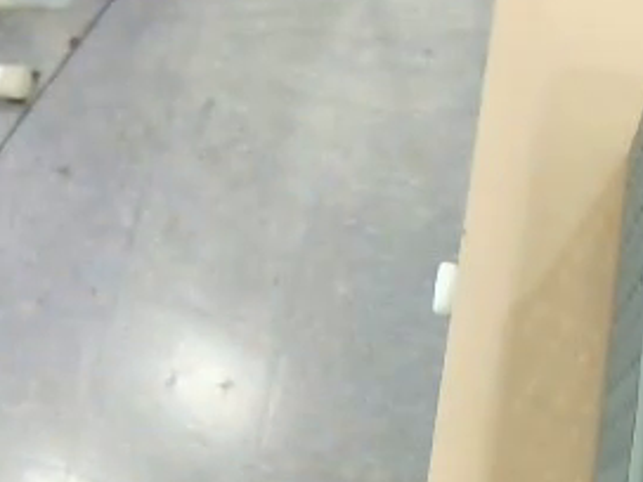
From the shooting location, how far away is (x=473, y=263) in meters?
0.398

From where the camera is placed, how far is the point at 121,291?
1.349 metres

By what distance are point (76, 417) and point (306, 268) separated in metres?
0.428

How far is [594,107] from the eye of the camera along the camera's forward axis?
419mm

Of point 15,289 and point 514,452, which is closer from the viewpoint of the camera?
point 514,452

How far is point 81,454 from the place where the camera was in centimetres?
126.8

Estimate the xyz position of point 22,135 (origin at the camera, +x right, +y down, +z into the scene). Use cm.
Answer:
(-54.0, -19.6, 148.1)

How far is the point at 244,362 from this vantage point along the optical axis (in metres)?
1.282

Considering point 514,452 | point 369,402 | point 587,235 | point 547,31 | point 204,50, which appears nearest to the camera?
point 514,452

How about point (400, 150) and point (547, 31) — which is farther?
point (400, 150)

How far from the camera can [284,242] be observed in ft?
4.392

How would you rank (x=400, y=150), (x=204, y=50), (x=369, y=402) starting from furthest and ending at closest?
(x=204, y=50)
(x=400, y=150)
(x=369, y=402)

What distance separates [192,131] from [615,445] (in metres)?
1.212

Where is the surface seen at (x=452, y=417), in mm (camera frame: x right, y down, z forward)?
(58, 78, 374)

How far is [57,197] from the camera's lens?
56.13 inches

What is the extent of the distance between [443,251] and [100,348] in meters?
0.556

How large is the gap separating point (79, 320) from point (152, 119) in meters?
0.360

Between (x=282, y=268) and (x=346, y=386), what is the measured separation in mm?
211

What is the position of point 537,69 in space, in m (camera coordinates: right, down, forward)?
(0.109, -0.091, 0.431)

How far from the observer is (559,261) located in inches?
15.49

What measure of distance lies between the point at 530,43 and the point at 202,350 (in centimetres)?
94.7

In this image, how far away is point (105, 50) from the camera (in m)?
1.517

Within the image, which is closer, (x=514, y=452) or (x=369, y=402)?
(x=514, y=452)
